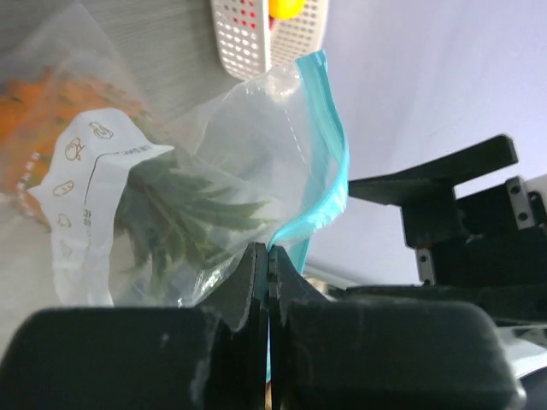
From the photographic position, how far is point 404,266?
79.4 centimetres

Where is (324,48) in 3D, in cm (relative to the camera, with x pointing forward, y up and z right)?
(58.7, 27.9, 8.8)

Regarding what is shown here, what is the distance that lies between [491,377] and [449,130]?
643mm

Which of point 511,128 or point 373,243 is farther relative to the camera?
point 373,243

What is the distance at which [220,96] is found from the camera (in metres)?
0.48

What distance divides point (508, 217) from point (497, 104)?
390mm

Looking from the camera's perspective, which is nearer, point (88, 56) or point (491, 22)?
point (88, 56)

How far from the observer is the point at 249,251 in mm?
130

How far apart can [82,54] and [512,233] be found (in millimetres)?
346

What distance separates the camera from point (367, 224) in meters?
0.76

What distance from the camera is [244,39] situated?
39.5 cm

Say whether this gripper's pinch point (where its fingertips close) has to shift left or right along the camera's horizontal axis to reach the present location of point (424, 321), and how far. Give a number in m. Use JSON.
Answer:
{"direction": "right", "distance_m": 0.018}

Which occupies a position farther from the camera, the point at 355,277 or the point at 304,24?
the point at 355,277

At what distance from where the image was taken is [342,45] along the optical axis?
0.57m

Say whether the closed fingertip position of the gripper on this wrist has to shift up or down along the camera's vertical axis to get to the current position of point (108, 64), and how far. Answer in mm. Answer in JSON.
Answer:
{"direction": "up", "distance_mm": 143}

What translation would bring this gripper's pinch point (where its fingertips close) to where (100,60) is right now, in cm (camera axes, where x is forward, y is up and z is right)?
(13.4, 14.3, -14.5)

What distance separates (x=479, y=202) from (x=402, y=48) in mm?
388

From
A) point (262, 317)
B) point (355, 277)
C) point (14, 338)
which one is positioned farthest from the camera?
point (355, 277)

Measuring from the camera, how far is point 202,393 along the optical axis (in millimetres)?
32

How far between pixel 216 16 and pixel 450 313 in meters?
0.44

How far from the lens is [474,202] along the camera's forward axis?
0.850 feet

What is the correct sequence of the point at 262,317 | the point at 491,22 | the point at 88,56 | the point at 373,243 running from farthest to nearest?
1. the point at 373,243
2. the point at 491,22
3. the point at 88,56
4. the point at 262,317

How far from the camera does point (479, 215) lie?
0.26 metres

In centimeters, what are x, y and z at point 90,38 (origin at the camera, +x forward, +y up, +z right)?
(26.8, 13.6, -14.9)

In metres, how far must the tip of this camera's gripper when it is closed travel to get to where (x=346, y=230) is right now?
0.67

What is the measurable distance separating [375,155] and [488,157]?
44.2 cm

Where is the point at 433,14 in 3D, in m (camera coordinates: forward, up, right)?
(0.503, 0.292, 0.241)
